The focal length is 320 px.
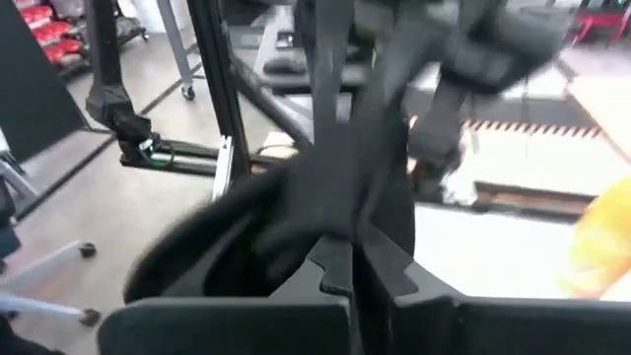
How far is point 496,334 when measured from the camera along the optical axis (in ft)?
0.114

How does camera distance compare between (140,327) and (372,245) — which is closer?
(140,327)

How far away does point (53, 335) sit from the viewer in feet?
4.164

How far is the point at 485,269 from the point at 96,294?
1.582 metres

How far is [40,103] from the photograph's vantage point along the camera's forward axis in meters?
2.148

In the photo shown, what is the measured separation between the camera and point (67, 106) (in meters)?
2.325

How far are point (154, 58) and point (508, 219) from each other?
12.767ft

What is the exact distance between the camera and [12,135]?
2.017 meters

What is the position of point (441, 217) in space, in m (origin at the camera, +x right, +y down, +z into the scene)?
(0.224, 0.070, 0.581)

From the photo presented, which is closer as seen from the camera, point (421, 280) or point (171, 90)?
point (421, 280)

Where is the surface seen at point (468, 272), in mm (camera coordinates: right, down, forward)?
(236, 146, 498)

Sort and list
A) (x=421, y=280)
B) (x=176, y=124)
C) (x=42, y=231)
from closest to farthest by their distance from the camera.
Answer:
1. (x=421, y=280)
2. (x=42, y=231)
3. (x=176, y=124)

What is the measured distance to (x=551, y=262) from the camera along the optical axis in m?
0.495

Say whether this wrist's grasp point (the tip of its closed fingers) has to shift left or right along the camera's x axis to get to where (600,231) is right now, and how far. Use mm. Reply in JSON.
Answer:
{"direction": "right", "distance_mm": 345}

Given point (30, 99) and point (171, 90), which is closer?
point (30, 99)

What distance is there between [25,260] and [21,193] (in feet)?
2.016

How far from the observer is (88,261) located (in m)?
1.537

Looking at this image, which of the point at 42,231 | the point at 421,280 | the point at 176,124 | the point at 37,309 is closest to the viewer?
the point at 421,280

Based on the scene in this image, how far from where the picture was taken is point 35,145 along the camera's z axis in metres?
2.152

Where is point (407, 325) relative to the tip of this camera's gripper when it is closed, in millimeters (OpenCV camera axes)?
(4, 6, -56)

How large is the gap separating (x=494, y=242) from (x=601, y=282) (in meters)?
0.143

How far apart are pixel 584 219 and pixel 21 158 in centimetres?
284.9

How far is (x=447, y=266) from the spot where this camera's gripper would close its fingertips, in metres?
0.459

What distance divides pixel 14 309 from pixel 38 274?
0.825 ft

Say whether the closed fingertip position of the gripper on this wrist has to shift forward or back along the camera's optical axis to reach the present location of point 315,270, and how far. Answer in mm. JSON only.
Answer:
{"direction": "back", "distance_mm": 40}

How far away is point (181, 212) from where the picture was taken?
1.778 m

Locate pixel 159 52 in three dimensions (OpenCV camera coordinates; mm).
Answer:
(-1814, -1444, 3632)
